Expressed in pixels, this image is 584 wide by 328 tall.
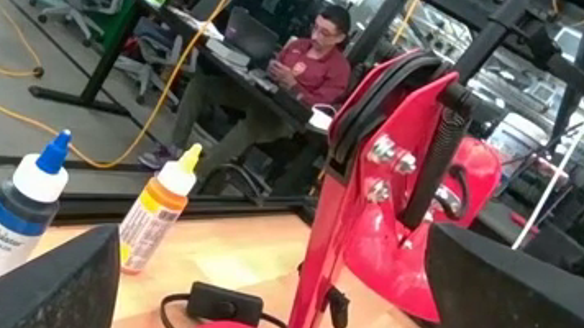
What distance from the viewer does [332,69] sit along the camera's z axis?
2.470 m

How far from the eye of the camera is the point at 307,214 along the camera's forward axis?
850 mm

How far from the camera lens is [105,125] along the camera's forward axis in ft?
9.299

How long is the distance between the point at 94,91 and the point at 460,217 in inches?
104.24

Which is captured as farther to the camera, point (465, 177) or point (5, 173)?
point (5, 173)

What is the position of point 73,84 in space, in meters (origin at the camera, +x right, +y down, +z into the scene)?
(-1.299, -0.474, 2.998)

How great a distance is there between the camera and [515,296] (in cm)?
8.2

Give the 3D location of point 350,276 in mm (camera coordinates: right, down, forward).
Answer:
(78, 157, 764)

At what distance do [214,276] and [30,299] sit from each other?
1.494 ft

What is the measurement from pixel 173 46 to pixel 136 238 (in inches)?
116.28

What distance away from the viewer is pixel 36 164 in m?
0.277

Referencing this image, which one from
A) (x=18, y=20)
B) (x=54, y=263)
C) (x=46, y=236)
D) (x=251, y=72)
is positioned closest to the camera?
(x=54, y=263)

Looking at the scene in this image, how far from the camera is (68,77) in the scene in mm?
3062

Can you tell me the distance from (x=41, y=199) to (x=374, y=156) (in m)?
0.185

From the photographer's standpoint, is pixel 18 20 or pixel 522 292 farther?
pixel 18 20

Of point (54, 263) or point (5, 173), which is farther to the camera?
point (5, 173)

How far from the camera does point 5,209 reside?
0.898 feet

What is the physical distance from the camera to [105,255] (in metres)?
0.092

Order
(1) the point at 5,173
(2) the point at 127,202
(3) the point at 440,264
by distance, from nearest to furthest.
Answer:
(3) the point at 440,264 → (2) the point at 127,202 → (1) the point at 5,173

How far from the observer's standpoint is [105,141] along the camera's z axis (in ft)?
8.692

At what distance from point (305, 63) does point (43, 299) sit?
2416 millimetres

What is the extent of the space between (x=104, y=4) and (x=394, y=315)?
286.7 centimetres

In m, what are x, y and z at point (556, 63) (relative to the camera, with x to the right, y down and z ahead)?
(0.594, -0.230, 1.295)
